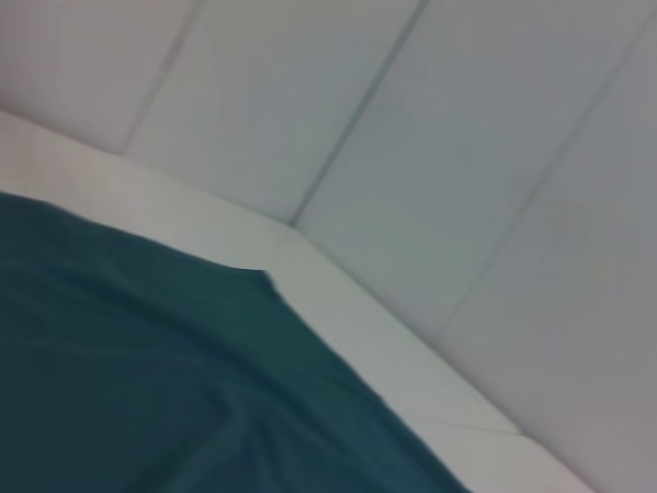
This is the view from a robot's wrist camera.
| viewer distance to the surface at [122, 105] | 38.4 inches |
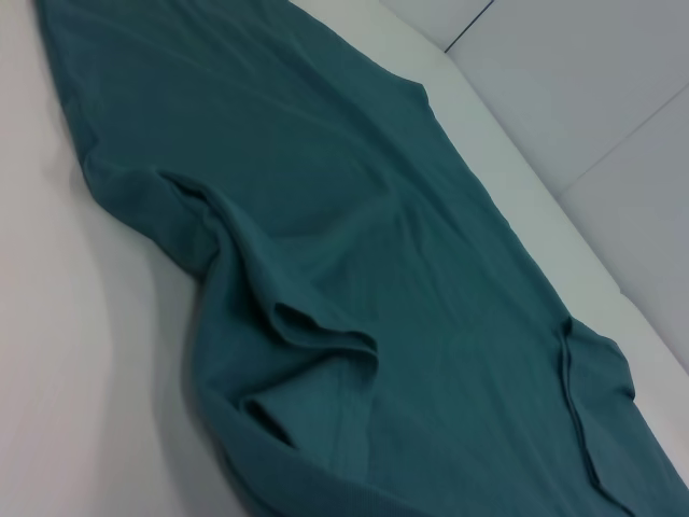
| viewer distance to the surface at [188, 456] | 9.0 inches |
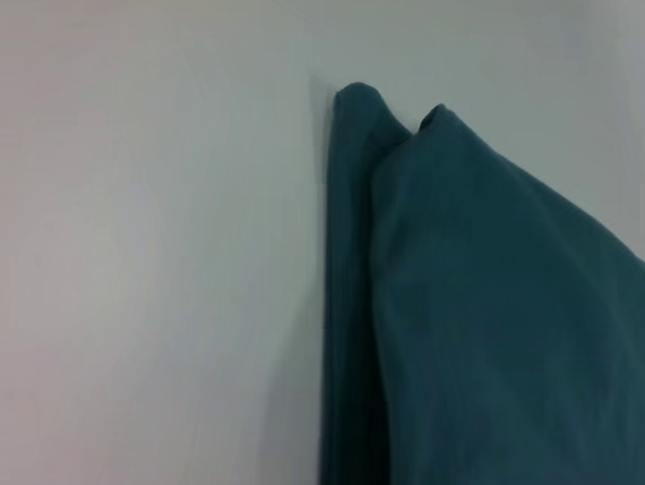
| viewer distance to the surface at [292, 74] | 11.9 inches |
